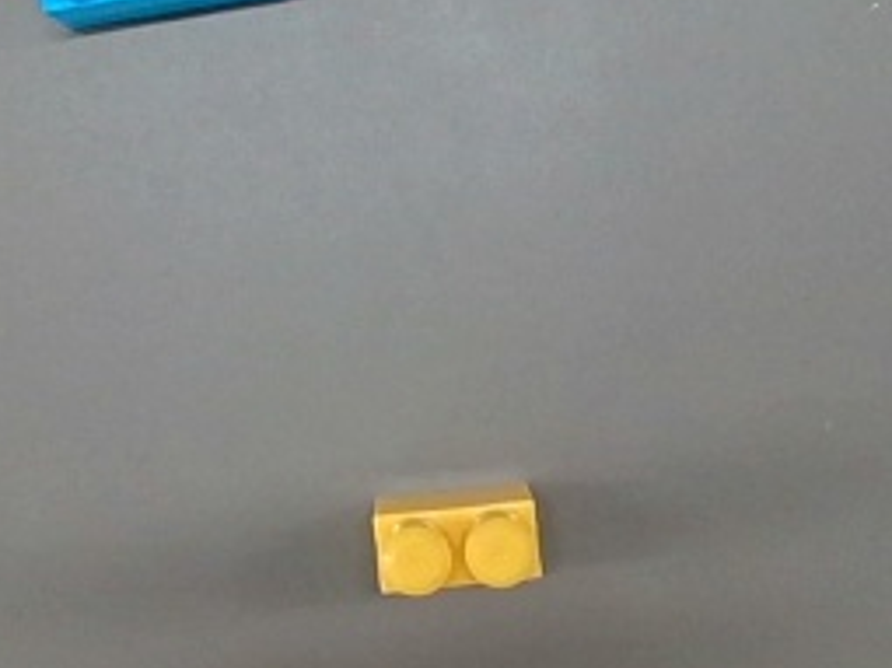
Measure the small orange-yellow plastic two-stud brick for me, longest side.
~6.0 cm
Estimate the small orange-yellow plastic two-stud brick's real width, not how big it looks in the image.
~3.5 cm
